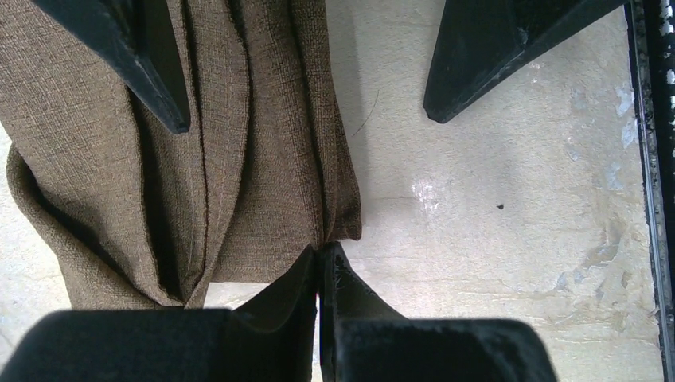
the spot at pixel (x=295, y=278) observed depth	4.0 in
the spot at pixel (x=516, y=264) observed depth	6.4 in
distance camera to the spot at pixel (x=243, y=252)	6.5 in
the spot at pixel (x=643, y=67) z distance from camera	4.9 in
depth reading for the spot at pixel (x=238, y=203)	6.1 in
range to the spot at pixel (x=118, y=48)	2.6 in
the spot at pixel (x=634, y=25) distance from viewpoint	4.7 in
